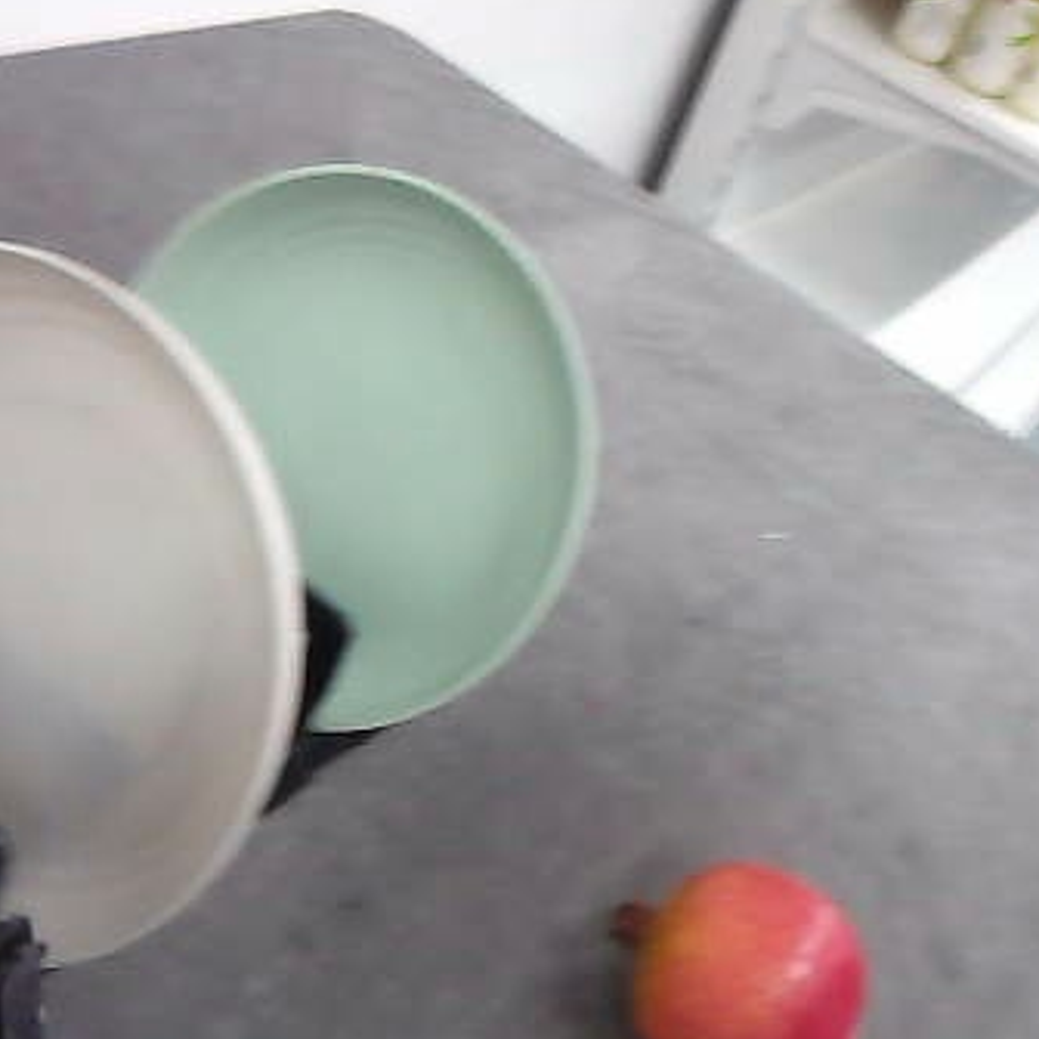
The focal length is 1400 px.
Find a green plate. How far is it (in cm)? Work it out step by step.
Location: (388, 335)
Opposite edges: (300, 171), (498, 662)
Size in pixels = sqrt((498 - 300)^2 + (662 - 171)^2) = 529 px
Real size ≈ 19.2 cm
Distance = focal length * real size / size in pixels = 1400 * 19.2 / 529 = 50.8 cm
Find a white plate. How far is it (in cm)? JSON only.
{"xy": [1, 502], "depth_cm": 42.6}
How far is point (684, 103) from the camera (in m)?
1.718
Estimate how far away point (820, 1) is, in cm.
161.8
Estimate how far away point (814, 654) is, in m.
0.704
